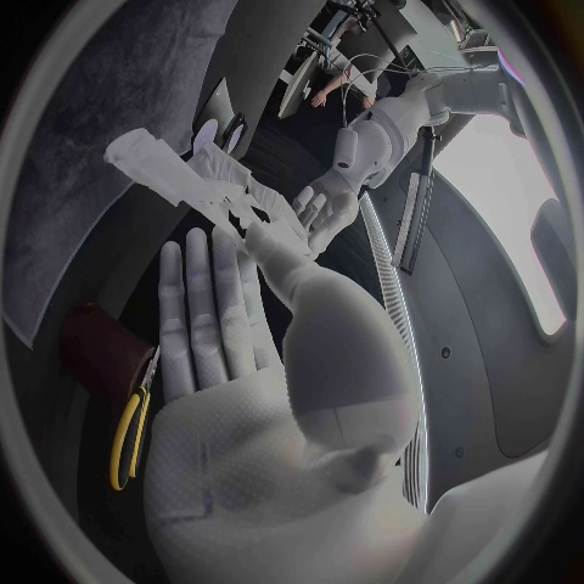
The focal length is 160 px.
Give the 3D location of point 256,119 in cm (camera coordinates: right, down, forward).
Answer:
(-12.2, -52.7, 48.6)

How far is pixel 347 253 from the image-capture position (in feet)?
5.080

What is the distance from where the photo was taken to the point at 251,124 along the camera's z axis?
0.467 meters

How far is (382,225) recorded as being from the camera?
1.961 meters

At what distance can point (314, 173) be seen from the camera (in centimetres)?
183.0

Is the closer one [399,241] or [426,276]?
[399,241]

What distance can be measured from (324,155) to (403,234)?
207.9 centimetres

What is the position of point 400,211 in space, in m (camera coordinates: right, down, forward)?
(1.478, -0.850, 1.743)

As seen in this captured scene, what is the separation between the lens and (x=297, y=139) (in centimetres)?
199.0

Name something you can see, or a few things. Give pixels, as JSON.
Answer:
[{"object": "mask", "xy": [195, 181]}]

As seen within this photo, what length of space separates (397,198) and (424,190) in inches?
70.26

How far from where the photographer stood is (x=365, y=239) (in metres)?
1.955

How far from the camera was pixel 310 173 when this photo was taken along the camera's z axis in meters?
1.771

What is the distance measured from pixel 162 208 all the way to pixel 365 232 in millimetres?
2287

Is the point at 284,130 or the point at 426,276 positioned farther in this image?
the point at 284,130

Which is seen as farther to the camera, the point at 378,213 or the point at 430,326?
the point at 378,213

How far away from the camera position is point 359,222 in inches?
81.12

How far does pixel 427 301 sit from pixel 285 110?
6.192 feet
